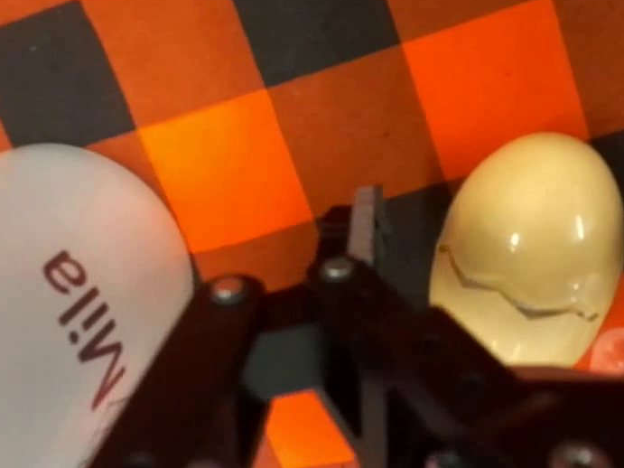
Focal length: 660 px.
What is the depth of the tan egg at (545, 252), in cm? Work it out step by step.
Real size ≈ 4.4 cm
Edge pixels: (447, 217), (619, 279)
Size in pixels = √((619 − 447)² + (279 − 217)²) = 183 px
Distance from the camera = focal length × real size ÷ size in pixels = 660 × 4.4 ÷ 183 = 15.9 cm
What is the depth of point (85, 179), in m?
0.18
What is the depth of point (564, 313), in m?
0.16
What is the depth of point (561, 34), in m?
0.17
